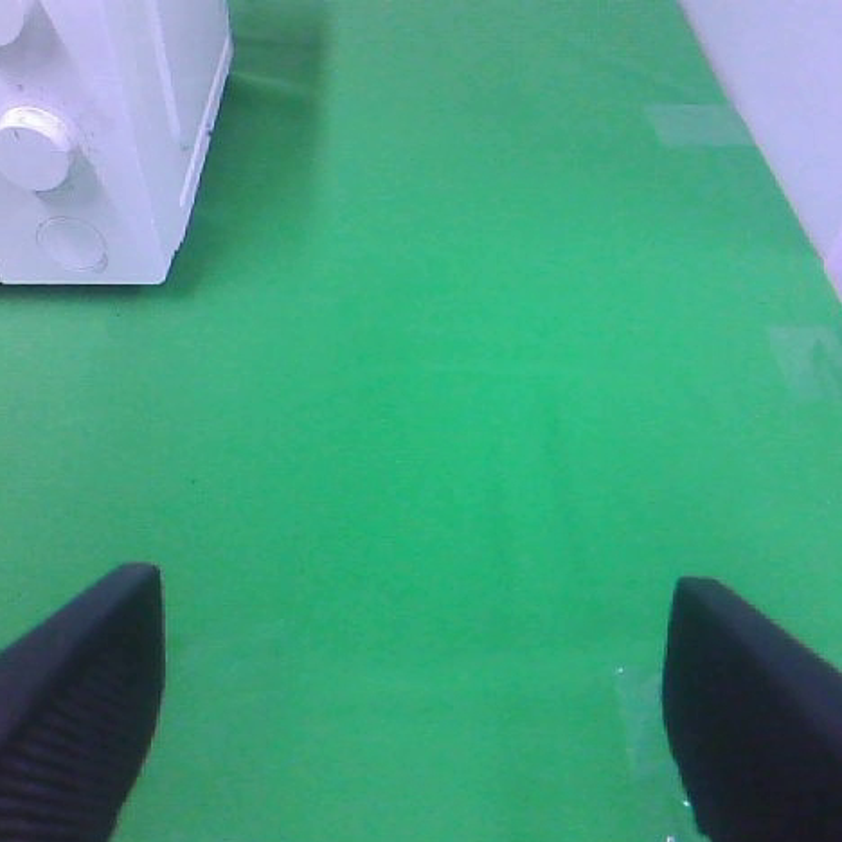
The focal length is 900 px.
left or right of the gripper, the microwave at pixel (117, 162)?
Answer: Left.
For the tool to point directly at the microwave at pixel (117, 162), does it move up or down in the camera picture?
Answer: Up.
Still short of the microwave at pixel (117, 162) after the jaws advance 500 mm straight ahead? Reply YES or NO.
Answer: NO.
